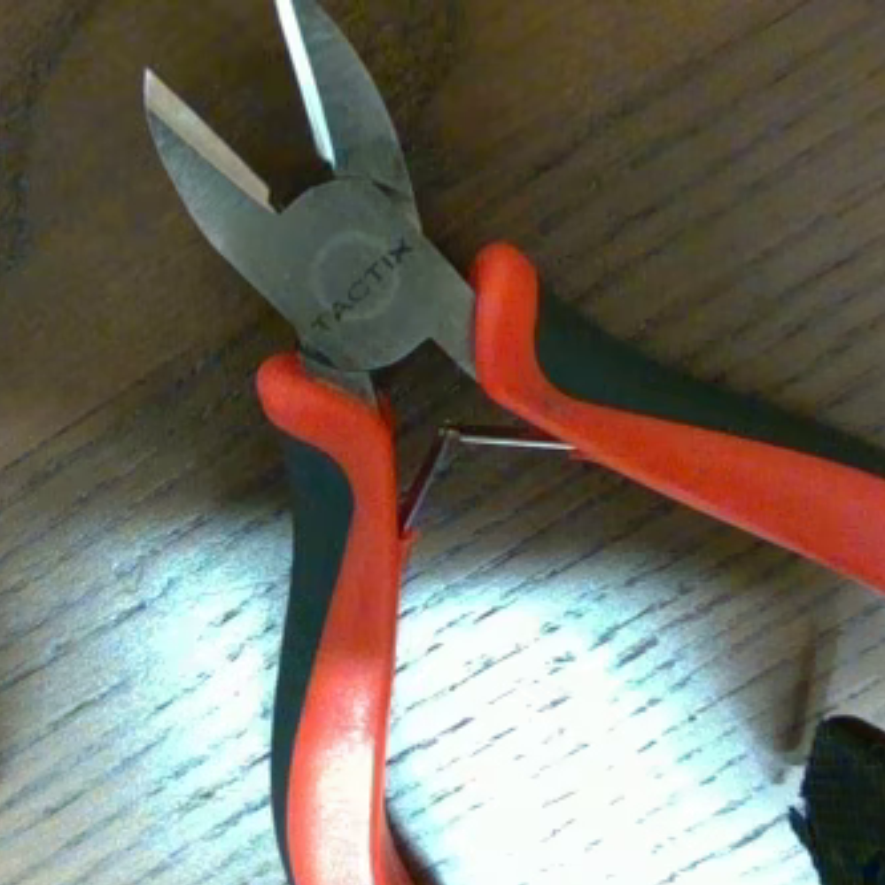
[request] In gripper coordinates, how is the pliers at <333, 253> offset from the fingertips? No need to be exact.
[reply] Left by 4 millimeters, up by 59 millimeters, back by 3 millimeters
